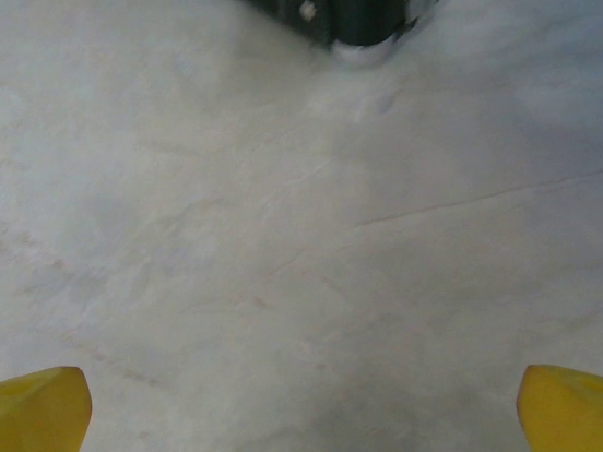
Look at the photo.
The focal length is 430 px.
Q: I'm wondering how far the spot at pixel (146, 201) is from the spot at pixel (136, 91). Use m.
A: ~0.057 meters
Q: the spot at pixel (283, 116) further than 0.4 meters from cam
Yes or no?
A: no
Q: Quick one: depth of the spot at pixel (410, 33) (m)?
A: ~0.178 meters
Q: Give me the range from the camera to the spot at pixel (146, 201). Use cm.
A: ~16.0 centimeters
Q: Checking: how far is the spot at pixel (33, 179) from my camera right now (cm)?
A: ~17.2 centimeters
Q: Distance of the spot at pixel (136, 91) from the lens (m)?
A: ~0.185 meters
